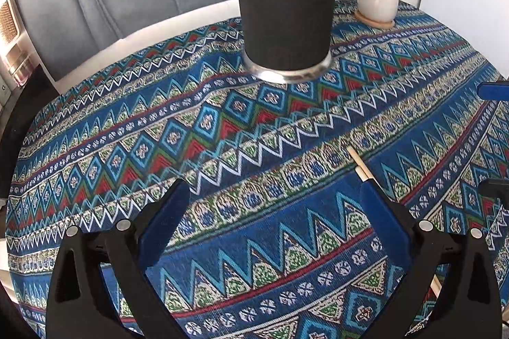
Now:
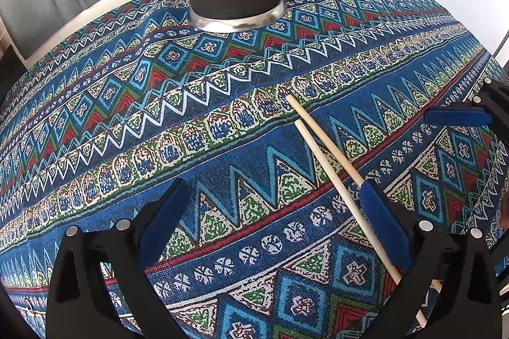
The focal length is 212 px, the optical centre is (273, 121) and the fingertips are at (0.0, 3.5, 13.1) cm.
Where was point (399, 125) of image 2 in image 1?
[433, 165]
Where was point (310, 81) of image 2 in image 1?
[364, 132]
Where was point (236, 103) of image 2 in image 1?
[308, 155]
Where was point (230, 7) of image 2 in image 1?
[288, 60]
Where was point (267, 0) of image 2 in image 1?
[319, 52]
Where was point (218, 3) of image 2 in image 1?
[277, 56]
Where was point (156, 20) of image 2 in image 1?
[211, 64]
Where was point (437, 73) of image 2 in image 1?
[461, 113]
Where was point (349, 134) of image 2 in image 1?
[396, 178]
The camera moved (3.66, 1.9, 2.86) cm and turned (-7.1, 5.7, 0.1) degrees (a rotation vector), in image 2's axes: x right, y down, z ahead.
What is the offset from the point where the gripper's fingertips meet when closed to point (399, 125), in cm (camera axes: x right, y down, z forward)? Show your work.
Match in image 1: (433, 165)
Lens distortion: too large to triangulate
Estimated depth ≈ 14.5 cm
Right of the camera ≈ 9.9 cm
Down from the camera ≈ 0.2 cm
From the fingertips = (right, down, depth) − fingertips = (9.9, 0.2, 14.5) − (0.0, 3.5, 13.1) = (9.9, -3.3, 1.4) cm
Between the fingers? no
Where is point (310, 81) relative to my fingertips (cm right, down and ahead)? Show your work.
Match in image 1: (364, 132)
Lens distortion: too large to triangulate
Estimated depth ≈ 16.3 cm
Right of the camera = (x − centre x) × depth / focal length = (310 − 273) × 16.3 / 212 = 2.8 cm
Down from the camera = (y − centre y) × depth / focal length = (81 − 121) × 16.3 / 212 = -3.1 cm
From the fingertips = (right, down, depth) − fingertips = (2.8, -3.1, 16.3) − (0.0, 3.5, 13.1) = (2.8, -6.6, 3.2) cm
Between the fingers? no
